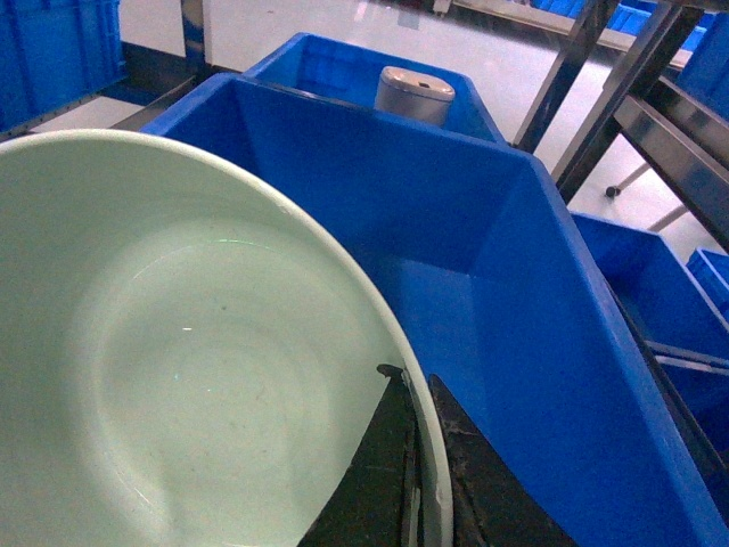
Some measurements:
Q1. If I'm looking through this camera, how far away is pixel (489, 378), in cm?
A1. roughly 45.1 centimetres

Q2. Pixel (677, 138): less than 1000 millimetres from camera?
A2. yes

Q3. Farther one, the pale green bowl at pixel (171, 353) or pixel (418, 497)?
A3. the pale green bowl at pixel (171, 353)

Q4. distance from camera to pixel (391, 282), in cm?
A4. roughly 54.2 centimetres

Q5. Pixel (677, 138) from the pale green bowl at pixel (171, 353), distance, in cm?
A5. roughly 74.5 centimetres

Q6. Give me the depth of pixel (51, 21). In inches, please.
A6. roughly 25.8 inches

